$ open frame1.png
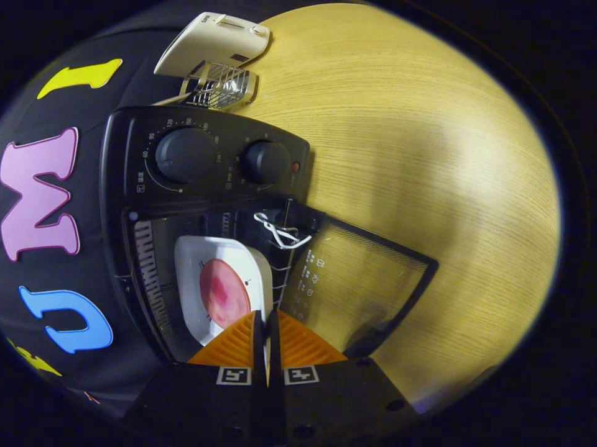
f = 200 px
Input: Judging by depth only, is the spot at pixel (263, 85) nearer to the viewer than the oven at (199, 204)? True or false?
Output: false
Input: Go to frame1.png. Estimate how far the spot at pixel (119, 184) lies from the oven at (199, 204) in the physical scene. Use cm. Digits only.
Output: 5.4
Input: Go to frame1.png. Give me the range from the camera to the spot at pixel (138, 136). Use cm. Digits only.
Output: 6.9
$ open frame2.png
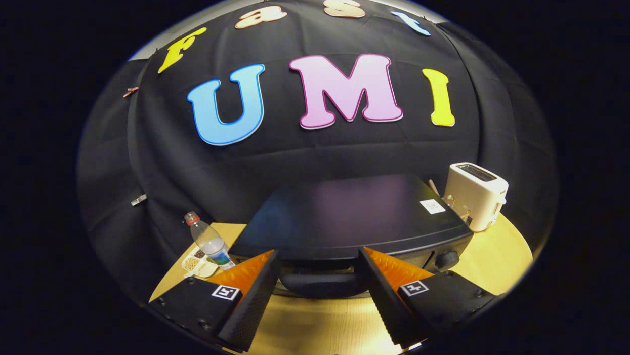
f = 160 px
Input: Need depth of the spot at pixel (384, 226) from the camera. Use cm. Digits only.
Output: 19.9
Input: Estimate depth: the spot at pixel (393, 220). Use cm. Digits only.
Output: 20.6
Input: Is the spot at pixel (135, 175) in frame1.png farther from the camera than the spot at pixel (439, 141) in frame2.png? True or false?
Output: false
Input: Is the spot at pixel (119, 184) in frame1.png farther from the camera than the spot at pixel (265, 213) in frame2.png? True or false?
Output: false
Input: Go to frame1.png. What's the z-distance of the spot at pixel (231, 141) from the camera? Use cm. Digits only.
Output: 11.6
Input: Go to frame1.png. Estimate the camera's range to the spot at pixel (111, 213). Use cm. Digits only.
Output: 6.9
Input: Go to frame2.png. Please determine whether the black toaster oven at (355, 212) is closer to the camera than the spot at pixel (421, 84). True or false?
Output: true
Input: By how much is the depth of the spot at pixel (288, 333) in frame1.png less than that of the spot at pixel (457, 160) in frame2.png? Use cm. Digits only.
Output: 41.6
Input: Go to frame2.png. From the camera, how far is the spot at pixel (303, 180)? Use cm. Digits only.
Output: 59.1
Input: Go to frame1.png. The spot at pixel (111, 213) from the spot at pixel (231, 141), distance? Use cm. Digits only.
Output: 9.1
